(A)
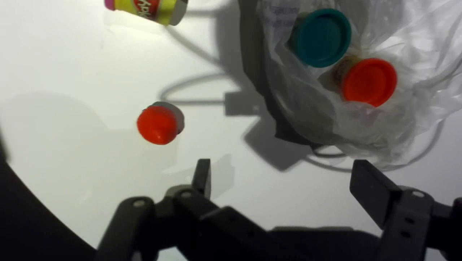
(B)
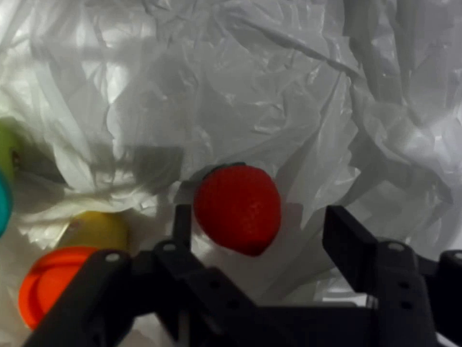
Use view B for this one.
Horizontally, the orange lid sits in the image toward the left.
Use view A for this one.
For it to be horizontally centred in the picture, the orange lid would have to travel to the left.
